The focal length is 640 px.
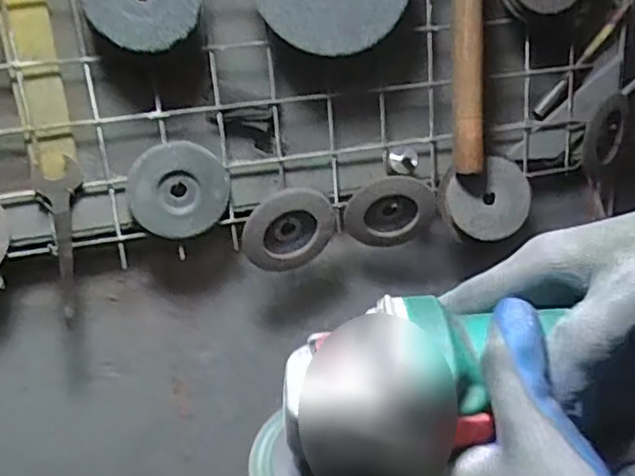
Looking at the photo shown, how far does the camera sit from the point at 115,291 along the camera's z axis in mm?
660

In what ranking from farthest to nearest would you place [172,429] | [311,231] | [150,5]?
[172,429]
[311,231]
[150,5]

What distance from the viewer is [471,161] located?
2.033 feet

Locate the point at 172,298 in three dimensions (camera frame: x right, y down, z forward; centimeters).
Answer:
(-15.4, 6.4, 67.8)

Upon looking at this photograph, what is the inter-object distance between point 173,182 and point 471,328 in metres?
0.360

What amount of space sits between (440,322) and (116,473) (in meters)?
0.534

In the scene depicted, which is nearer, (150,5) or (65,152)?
(150,5)

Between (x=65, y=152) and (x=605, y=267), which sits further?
(x=65, y=152)

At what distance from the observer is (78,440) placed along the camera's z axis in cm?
68.9

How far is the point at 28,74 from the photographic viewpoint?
54.5cm

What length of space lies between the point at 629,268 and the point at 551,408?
8.1cm

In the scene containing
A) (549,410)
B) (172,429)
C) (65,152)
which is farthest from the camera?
(172,429)

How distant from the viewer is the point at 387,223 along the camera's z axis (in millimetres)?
668

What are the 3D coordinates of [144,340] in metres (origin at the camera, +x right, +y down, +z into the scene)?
(-0.184, 0.109, 0.682)

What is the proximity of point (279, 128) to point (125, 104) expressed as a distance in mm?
144

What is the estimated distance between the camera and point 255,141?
0.616m

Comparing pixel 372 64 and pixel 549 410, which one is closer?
pixel 549 410

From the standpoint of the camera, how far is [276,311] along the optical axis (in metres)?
0.723

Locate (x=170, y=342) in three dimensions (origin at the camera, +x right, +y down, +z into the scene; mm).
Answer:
(-159, 113, 691)

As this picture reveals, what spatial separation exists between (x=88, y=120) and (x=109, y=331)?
22.9 centimetres

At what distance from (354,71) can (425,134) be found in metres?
0.117

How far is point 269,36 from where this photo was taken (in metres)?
0.567

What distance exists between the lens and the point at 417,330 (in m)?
0.316
